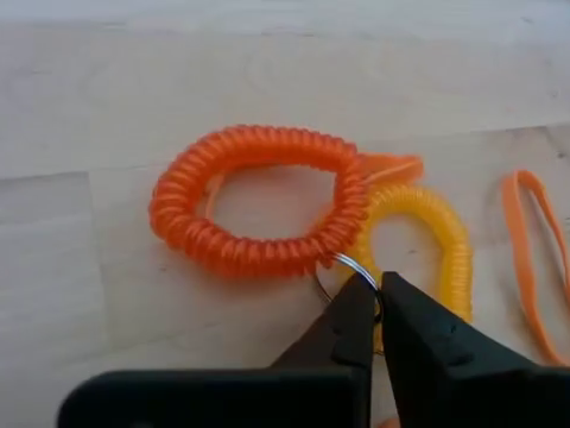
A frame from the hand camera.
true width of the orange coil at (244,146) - 5.6 cm
